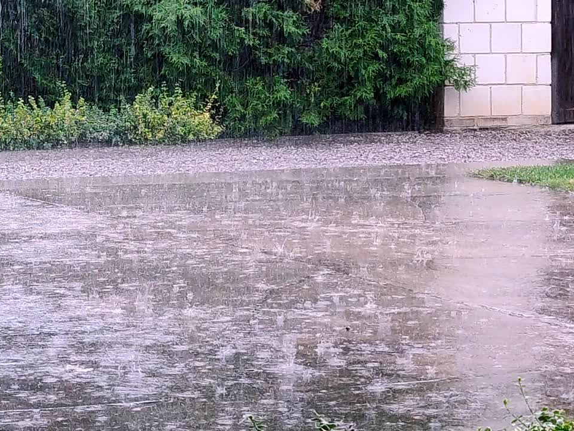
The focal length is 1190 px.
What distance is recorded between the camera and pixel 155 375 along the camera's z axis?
4.39 meters

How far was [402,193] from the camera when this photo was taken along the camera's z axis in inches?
379

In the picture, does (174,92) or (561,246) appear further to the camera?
(174,92)

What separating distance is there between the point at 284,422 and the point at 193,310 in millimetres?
1761

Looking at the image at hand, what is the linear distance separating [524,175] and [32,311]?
5.78 m

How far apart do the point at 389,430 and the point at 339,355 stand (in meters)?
0.96

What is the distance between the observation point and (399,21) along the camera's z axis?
47.9ft

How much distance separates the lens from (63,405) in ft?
13.2

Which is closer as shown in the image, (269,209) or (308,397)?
(308,397)

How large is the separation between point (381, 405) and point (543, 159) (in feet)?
27.6

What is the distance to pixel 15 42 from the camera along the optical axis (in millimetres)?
15182

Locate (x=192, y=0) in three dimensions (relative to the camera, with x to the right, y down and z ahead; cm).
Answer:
(-113, -257, 1425)

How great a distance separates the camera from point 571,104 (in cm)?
1587

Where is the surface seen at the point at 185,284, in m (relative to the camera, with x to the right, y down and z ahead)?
(-0.52, 0.35, 6.10)

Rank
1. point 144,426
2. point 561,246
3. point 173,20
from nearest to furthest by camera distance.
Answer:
point 144,426, point 561,246, point 173,20

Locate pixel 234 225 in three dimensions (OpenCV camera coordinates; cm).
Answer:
(-36, 7, 805)

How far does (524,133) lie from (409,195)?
576cm

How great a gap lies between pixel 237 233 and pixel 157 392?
357 centimetres

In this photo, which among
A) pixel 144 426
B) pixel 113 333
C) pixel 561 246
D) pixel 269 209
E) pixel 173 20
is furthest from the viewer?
pixel 173 20

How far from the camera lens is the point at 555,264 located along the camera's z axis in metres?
6.48

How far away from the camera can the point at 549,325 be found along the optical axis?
5094 mm

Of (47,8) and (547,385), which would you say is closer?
(547,385)

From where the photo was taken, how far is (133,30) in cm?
1485
